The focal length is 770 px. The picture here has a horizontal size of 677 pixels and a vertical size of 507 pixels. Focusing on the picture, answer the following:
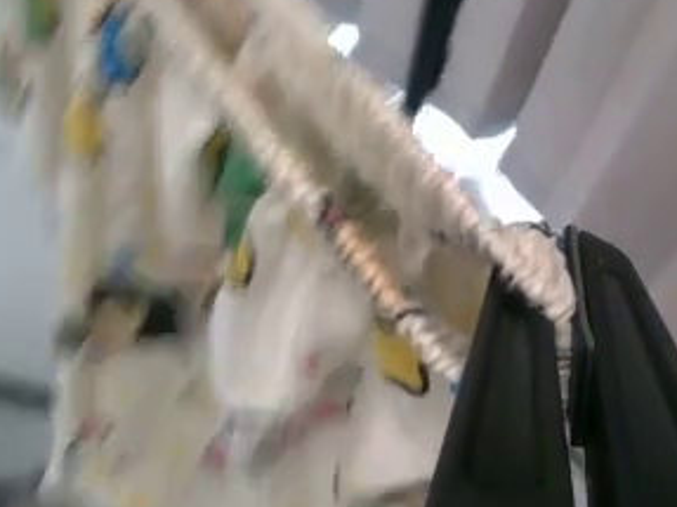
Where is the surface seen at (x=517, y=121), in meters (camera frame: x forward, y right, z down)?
(1.371, 0.329, -0.243)

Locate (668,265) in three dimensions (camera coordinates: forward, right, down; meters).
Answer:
(1.183, 0.542, 0.018)

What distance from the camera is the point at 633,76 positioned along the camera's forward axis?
112.1cm

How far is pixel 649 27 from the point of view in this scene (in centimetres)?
105.8

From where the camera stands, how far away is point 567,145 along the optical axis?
4.210ft

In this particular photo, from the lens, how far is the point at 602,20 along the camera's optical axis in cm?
111.5

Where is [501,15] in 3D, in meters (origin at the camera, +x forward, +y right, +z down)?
(1.248, 0.270, -0.397)

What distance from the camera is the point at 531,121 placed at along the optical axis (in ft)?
4.377

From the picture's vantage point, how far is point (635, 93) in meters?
1.128

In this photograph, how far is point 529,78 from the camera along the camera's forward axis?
1.311 m

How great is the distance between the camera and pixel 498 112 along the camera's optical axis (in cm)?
139.8

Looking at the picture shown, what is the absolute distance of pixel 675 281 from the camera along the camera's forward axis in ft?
3.910
